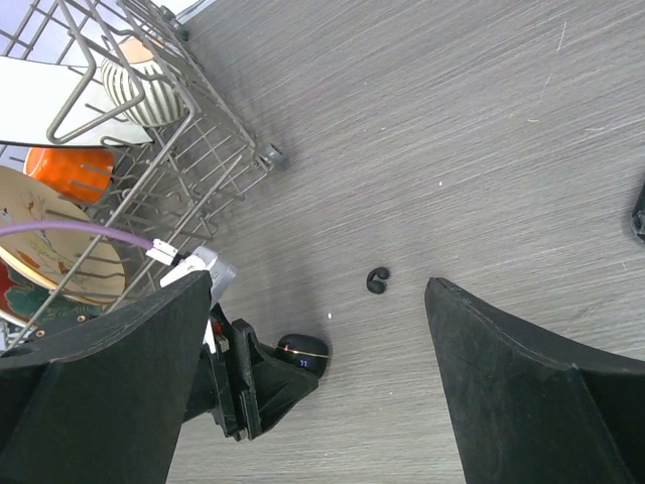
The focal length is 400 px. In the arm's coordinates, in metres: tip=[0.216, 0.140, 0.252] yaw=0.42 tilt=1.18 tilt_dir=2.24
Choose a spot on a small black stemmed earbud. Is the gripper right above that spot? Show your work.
Small black stemmed earbud: at (375, 286)
Going straight down, the gripper lands at: (460, 317)
Error right in the image ~ -0.073 m
Error up in the image ~ 0.029 m
Image right, in the arm's axes = (cos(yaw), sin(yaw)) = (cos(0.42), sin(0.42)) = (0.913, 0.408)
Image up, in the arm's axes = (-sin(yaw), cos(yaw)) = (-0.408, 0.913)
Move = error right * image right + error up * image up = -0.073 * (0.913, 0.408) + 0.029 * (-0.408, 0.913) = (-0.078, -0.003) m
Goal = tip + move = (0.216, 0.140) + (-0.078, -0.003) = (0.138, 0.137) m
Distance to move = sqrt((-0.078)**2 + (-0.003)**2) = 0.078 m
Lined up (within 0.02 m)? 0.078 >= 0.02, so no
